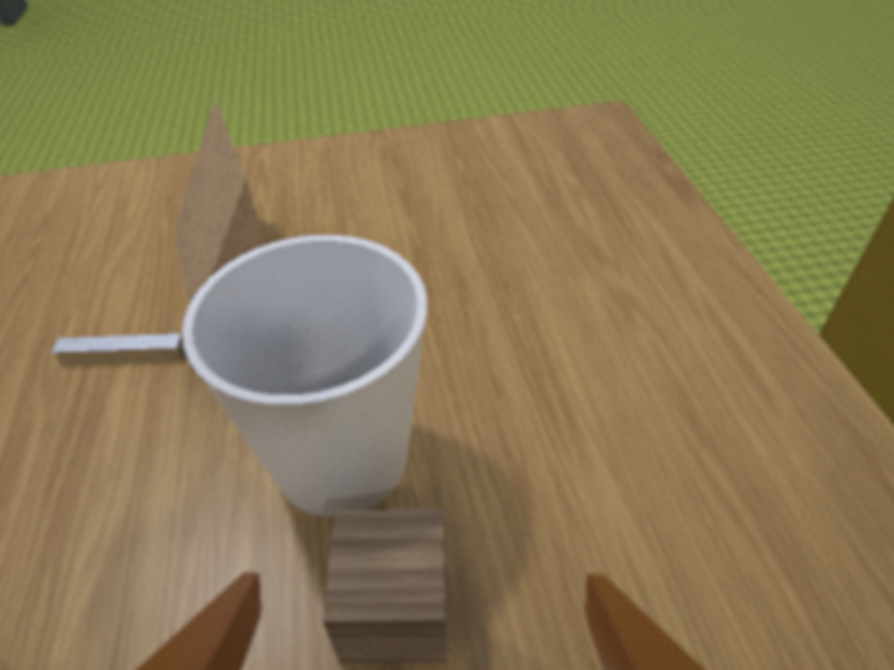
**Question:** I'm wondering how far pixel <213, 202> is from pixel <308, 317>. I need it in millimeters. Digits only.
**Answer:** 114

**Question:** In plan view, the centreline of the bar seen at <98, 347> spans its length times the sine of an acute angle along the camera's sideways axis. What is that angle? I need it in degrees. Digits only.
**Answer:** 89

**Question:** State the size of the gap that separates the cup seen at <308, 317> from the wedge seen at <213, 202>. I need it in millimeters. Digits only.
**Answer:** 71

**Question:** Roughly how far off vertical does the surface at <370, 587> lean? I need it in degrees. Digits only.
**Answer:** 90

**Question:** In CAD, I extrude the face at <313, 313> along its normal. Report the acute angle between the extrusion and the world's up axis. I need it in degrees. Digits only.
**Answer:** 82

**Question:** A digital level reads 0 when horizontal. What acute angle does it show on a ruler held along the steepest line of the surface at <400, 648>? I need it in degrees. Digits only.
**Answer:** 90

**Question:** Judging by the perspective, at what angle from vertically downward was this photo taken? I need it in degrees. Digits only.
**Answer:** 45

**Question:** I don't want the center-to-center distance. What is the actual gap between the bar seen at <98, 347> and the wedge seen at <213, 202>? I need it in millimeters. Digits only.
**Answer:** 17

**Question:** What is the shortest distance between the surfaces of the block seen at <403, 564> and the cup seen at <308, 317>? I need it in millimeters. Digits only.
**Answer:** 14

